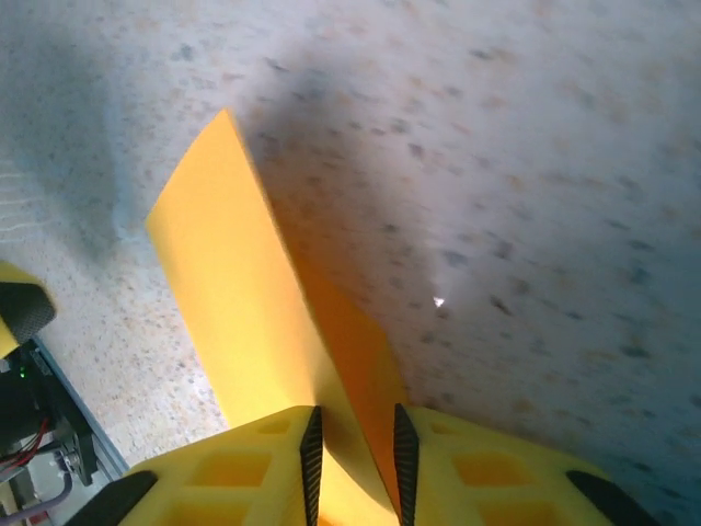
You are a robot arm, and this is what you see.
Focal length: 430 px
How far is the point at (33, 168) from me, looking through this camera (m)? 0.257
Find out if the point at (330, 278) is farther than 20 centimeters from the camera no
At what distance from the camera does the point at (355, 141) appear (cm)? 8.9
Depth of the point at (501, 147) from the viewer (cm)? 6.9
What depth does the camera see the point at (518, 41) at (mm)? 63
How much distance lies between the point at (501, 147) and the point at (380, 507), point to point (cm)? 7.7
